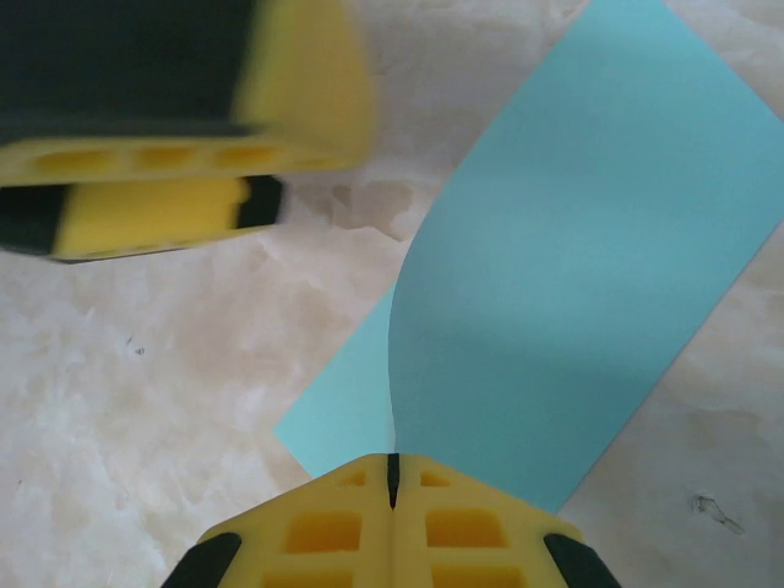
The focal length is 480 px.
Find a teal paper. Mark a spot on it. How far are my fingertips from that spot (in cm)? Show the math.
Where the fingertips would meet: at (395, 481), depth ~ 9.3 cm
Teal paper: at (597, 223), depth ~ 17.5 cm
Ahead = object depth - fingertip depth = 17.5 - 9.3 = 8.2 cm
Right of the fingertips ~ 7.4 cm
Down from the fingertips ~ -6.3 cm
Total distance = sqrt(ahead**2 + right**2 + down**2) = sqrt(8.2**2 + 7.4**2 + (-6.3)**2) = 12.7 cm
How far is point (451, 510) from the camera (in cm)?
7.0
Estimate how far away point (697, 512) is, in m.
0.138
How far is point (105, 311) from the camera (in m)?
0.244
